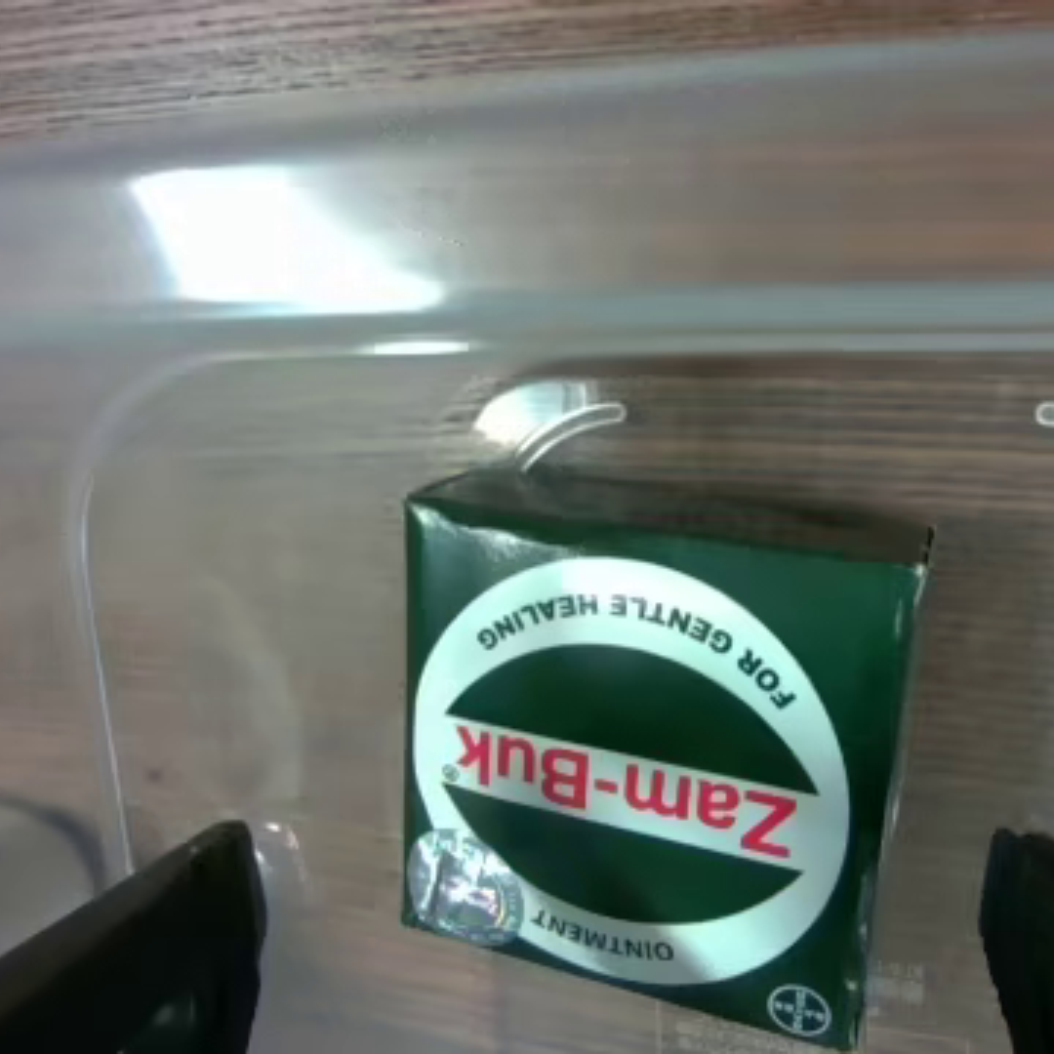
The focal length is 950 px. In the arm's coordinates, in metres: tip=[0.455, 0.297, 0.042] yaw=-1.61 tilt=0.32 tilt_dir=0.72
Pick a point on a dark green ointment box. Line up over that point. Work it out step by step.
Dark green ointment box: pixel (666, 630)
Where the gripper would land: (680, 789)
Gap right in the image ≈ -0.002 m
Gap up in the image ≈ 0.020 m
Image right, in the arm's axes = (cos(yaw), sin(yaw)) = (cos(-1.61), sin(-1.61)) = (-0.039, -0.999)
Image up, in the arm's axes = (-sin(yaw), cos(yaw)) = (0.999, -0.039)
Move = gap right * image right + gap up * image up = -0.002 * (-0.039, -0.999) + 0.020 * (0.999, -0.039) = (0.020, 0.001) m
New position = tip + move = (0.455, 0.297) + (0.020, 0.001) = (0.475, 0.298) m
Length of the move = sqrt(0.020^2 + 0.001^2) = 0.02002 m
Lined up to begin with (within 0.02 m)? 0.02002 >= 0.02, so no
